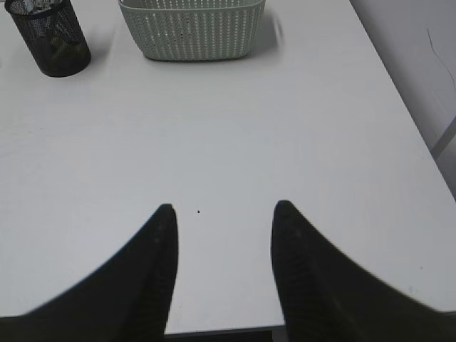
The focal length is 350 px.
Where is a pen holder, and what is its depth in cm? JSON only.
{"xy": [53, 39], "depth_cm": 47.1}
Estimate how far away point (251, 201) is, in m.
0.379
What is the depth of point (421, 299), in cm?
31.8
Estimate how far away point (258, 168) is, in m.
0.406
